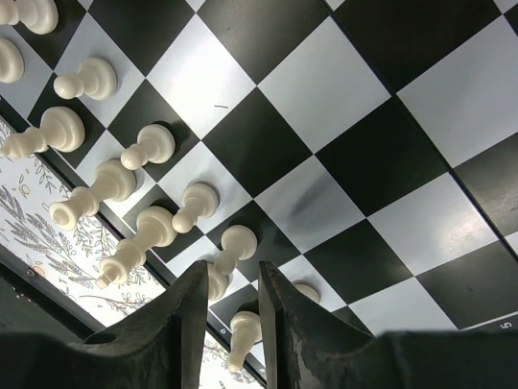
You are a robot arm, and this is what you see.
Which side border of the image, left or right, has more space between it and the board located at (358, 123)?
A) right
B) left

B

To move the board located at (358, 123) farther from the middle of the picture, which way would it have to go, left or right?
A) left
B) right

B

